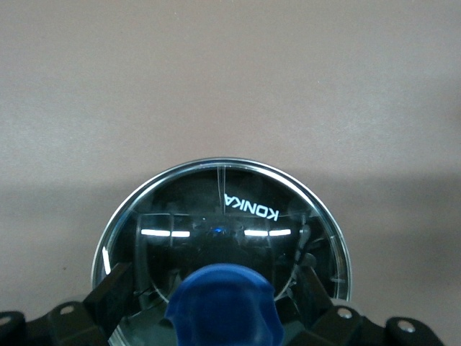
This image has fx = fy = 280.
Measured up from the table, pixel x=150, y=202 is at 8.0 centimetres.
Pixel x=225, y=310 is 13.0 centimetres above the table.
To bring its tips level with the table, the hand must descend 10.6 centimetres.
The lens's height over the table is 26.8 centimetres.
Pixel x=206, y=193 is 8.2 centimetres above the table.
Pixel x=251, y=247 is 8.7 centimetres above the table.
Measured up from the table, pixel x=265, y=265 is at 8.7 centimetres.
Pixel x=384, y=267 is 0.0 centimetres above the table.
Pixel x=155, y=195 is 8.0 centimetres above the table.
